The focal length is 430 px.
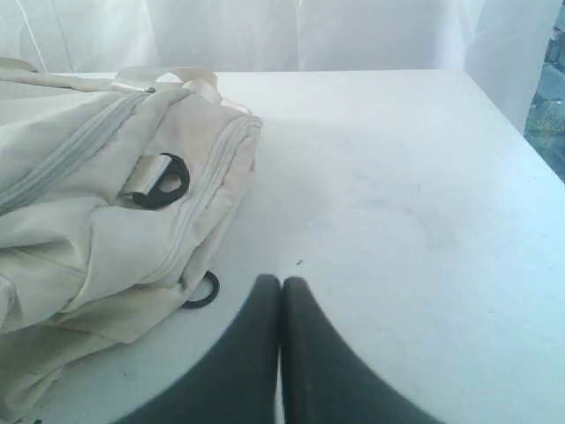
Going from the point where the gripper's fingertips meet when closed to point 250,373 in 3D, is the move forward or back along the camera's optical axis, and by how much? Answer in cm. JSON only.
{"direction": "back", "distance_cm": 4.8}

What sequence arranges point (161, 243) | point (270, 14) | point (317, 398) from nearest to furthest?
point (317, 398)
point (161, 243)
point (270, 14)

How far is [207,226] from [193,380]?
240 mm

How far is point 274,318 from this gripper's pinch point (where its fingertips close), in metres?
0.028

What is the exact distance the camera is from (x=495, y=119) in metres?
0.555

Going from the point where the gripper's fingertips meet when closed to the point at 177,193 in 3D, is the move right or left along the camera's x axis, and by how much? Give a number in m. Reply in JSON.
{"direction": "left", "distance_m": 0.068}

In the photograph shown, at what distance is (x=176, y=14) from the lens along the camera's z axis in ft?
2.379

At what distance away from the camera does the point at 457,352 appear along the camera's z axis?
28.9 cm

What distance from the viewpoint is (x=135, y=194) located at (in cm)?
28.1

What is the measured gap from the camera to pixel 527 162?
0.473 metres

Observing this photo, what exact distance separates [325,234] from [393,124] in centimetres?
23.0

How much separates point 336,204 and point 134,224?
0.213 metres

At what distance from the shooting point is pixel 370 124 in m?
0.551

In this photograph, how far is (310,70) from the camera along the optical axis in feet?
2.525

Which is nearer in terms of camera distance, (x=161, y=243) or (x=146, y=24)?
(x=161, y=243)

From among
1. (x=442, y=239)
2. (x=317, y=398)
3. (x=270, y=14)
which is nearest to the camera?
(x=317, y=398)

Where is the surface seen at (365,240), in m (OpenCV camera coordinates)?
(0.072, 0.041, 0.377)

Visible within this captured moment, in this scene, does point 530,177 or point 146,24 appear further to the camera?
point 146,24

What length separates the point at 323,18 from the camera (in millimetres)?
719

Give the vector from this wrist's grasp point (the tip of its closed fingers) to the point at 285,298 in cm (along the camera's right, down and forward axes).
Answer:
(0.2, -0.7, -1.9)

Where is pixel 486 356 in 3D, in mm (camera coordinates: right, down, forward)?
(134, 106, 286)

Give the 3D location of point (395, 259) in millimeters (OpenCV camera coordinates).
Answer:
(94, 54, 359)

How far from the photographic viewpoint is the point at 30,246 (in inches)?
8.97

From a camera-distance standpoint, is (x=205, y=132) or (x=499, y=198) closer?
(x=205, y=132)

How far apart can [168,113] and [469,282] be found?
26.4 cm

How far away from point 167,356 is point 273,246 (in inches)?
4.92

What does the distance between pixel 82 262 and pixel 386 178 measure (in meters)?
0.314
